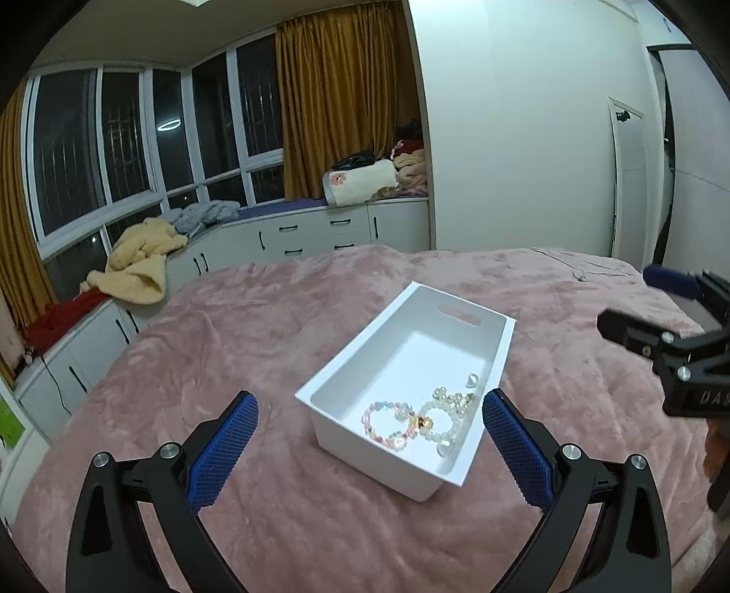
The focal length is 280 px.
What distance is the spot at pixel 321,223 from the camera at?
1.71 metres
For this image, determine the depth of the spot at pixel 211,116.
1.93 metres
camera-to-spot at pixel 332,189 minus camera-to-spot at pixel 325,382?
1.25 metres
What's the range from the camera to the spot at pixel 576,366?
0.41 metres
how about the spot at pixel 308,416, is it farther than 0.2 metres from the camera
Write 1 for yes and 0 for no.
1
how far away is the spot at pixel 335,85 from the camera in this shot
1.58 metres
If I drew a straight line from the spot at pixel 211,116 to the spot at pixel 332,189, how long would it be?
1.87 metres
